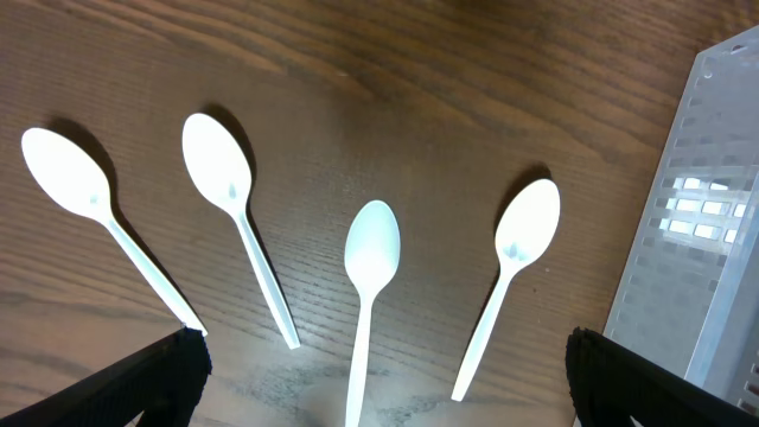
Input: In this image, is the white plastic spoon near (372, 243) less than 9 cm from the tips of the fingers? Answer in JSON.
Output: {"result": false}
